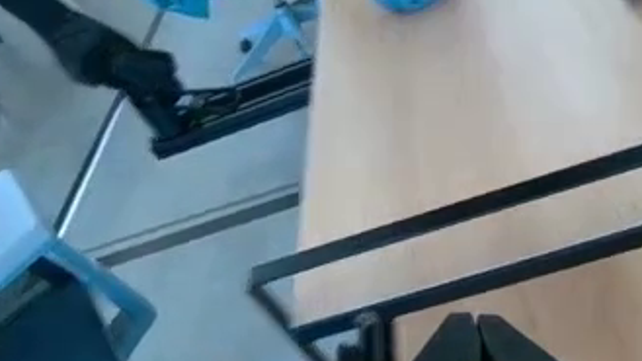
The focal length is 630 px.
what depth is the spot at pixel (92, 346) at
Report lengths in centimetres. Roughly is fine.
approx. 108 centimetres
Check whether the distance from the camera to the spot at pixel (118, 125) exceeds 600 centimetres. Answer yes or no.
no
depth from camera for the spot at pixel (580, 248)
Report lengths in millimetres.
approx. 237 millimetres
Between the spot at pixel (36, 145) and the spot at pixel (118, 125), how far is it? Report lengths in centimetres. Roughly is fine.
approx. 53 centimetres
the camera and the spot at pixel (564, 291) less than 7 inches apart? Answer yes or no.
no
